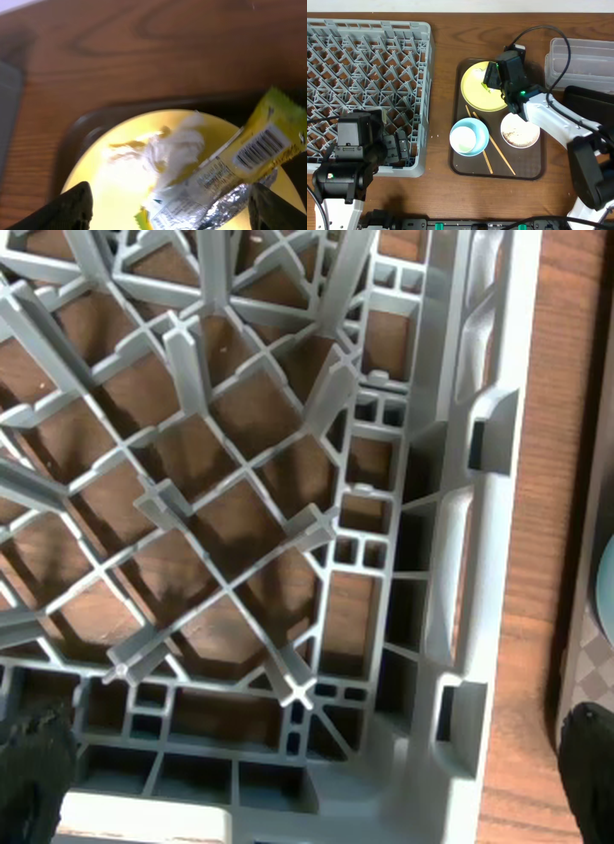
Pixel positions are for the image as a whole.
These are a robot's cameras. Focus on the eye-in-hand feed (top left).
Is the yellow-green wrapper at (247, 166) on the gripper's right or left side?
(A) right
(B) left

(A) right

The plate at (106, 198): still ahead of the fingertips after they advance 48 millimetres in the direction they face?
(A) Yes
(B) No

(A) Yes

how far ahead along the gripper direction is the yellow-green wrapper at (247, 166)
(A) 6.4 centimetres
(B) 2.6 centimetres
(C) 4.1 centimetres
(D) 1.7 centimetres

(C) 4.1 centimetres

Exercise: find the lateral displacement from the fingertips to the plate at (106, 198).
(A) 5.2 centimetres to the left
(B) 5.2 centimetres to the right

(A) 5.2 centimetres to the left

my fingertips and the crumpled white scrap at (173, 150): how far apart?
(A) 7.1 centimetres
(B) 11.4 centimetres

(A) 7.1 centimetres

